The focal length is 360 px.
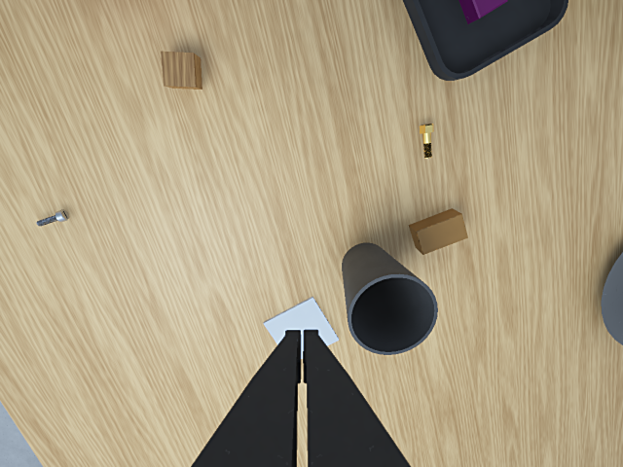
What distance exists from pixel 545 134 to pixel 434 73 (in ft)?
0.451

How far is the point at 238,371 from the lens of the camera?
1.414ft

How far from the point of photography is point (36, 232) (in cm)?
36.3

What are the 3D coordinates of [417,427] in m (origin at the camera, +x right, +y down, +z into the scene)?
(0.141, 0.260, 0.478)

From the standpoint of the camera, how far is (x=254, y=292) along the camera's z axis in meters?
0.401

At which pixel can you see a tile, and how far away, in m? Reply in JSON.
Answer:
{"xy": [302, 320], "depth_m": 0.412}

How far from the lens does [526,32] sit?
1.102 feet

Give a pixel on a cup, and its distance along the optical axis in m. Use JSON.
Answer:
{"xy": [386, 303], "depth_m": 0.366}

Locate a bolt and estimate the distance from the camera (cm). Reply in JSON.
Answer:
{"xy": [426, 138], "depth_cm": 35.3}

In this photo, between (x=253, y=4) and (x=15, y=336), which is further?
(x=15, y=336)

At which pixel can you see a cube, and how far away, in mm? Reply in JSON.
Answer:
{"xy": [181, 70], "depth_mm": 304}

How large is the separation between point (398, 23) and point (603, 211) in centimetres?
30.8

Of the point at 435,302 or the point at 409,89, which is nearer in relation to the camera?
the point at 435,302

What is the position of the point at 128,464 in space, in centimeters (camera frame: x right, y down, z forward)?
(-23.6, 29.9, 46.2)

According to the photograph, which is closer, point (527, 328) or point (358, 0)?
point (358, 0)

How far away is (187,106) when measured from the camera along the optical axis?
0.338 metres

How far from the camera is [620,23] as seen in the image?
1.123ft

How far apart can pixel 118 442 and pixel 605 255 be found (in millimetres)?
635

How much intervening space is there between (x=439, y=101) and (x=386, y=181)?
0.092 m

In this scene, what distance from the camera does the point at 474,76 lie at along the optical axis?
34.8 cm

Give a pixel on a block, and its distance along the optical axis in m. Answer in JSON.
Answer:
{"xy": [438, 231], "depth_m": 0.368}

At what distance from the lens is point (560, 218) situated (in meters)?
0.400
